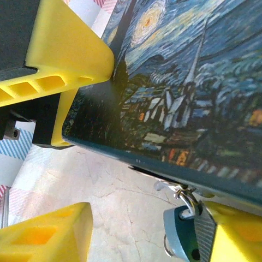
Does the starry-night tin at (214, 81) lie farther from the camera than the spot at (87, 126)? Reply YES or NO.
NO
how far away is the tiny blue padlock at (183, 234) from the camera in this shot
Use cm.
About 10cm
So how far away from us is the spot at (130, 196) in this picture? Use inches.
About 7in
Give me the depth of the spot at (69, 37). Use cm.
About 9cm
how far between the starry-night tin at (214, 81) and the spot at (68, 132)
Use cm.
About 9cm
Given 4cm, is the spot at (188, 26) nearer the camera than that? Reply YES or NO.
NO
